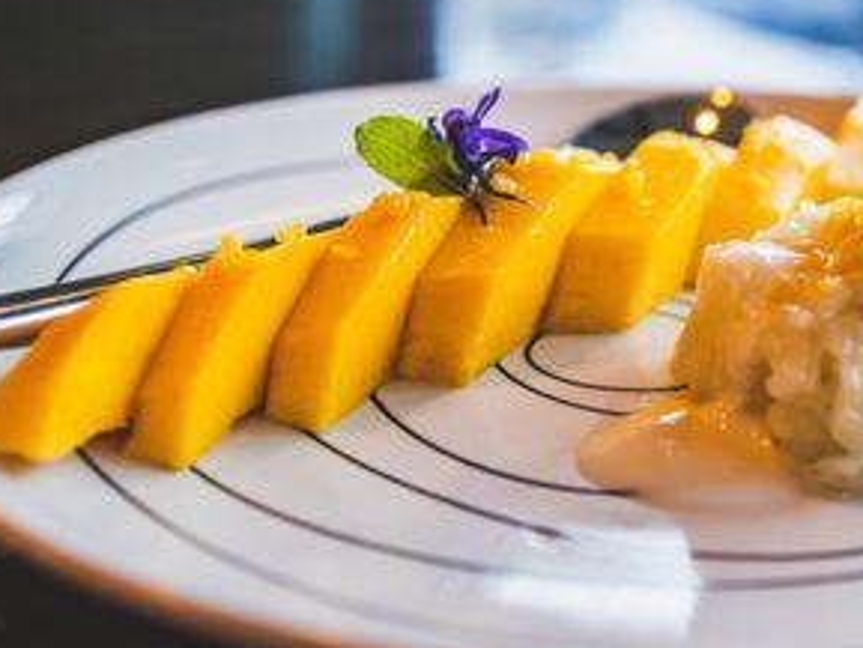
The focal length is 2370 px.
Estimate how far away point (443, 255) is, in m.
0.41
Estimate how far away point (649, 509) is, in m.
0.36
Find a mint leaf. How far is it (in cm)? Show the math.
Position in the image: (407, 153)
Edge pixels: (356, 126), (461, 189)
Size in pixels = √((461 - 356)² + (189 - 126)²) = 122 px
Physical size ≈ 2.1 cm
Distance from the camera = focal length × physical size / size in pixels = 2370 × 2.1 / 122 = 40.8 cm
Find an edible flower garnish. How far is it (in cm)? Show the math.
Position in the image: (443, 153)
Edge pixels: (356, 141), (515, 159)
Size in pixels = √((515 - 356)² + (159 - 141)²) = 160 px
Physical size ≈ 2.8 cm
Distance from the camera = focal length × physical size / size in pixels = 2370 × 2.8 / 160 = 41.5 cm
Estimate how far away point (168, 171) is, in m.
0.47
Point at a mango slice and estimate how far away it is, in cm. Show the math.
Position in the image: (219, 347)
Edge pixels: (147, 461), (297, 228)
Size in pixels = √((297 - 147)² + (461 - 228)²) = 277 px
Physical size ≈ 4.3 cm
Distance from the camera = focal length × physical size / size in pixels = 2370 × 4.3 / 277 = 36.8 cm
